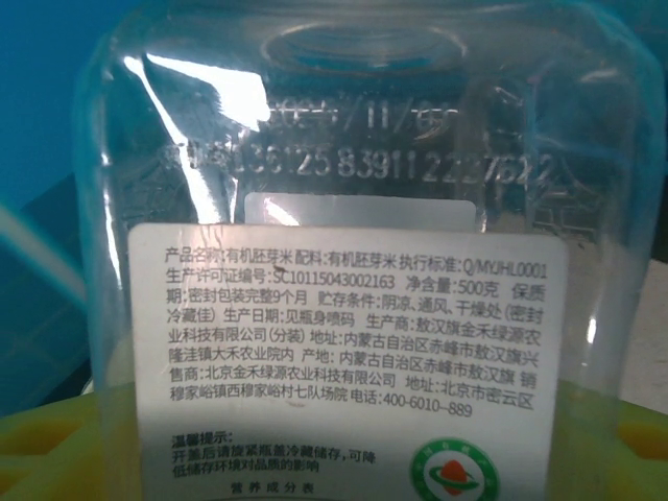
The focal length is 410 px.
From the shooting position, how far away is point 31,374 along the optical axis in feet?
0.833

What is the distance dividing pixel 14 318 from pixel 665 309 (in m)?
0.683

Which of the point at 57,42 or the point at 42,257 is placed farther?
the point at 42,257

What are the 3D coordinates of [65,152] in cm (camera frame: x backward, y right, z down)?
(-22.5, -15.0, -5.4)

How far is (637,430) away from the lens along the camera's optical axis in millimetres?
66

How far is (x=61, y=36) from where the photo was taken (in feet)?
0.675

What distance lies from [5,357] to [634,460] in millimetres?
299

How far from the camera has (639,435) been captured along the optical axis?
0.212 ft

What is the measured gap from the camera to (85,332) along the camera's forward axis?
272mm

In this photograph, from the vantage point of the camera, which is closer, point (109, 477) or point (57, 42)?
point (109, 477)

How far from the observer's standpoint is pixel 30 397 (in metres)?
0.258

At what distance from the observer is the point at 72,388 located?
0.914 ft

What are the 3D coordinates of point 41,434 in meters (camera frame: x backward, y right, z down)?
(-0.066, -0.048, 0.030)

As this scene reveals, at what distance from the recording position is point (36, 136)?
0.691ft

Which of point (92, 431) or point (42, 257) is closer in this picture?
point (92, 431)

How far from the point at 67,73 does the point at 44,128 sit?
0.032 m
